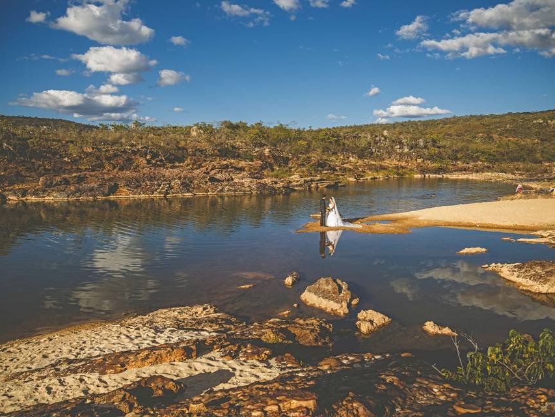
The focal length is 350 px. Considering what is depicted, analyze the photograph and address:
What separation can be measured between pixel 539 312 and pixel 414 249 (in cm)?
1062

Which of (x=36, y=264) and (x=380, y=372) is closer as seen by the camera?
(x=380, y=372)

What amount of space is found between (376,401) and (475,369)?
11.6 ft

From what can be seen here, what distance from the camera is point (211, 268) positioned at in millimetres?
21592

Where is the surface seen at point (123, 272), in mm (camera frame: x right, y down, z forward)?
(-9316, 3883, 20984)

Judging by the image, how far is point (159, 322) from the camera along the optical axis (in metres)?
13.4

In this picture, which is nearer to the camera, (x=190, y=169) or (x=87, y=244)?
(x=87, y=244)

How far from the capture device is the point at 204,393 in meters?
8.64

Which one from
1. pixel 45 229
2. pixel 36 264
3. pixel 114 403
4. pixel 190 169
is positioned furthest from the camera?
pixel 190 169

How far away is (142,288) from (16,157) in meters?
64.8

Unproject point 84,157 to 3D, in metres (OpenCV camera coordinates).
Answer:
(-39.20, -10.38, 70.19)

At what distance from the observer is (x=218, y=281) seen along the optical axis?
62.9 ft

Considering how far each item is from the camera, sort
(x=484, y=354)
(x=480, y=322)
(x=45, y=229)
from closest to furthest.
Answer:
(x=484, y=354) < (x=480, y=322) < (x=45, y=229)

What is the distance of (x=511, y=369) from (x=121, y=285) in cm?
1727

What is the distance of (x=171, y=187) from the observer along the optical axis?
64880mm

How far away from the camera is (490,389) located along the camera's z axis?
862 cm

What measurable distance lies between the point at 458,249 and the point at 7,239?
36.5m

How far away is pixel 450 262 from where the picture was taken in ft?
72.7

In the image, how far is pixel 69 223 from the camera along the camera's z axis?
37351 millimetres

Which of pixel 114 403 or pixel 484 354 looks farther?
pixel 484 354

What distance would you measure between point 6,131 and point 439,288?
86927 millimetres

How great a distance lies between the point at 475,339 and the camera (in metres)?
12.9

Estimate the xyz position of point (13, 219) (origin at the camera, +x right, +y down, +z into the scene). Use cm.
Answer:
(-3061, 124, 3974)
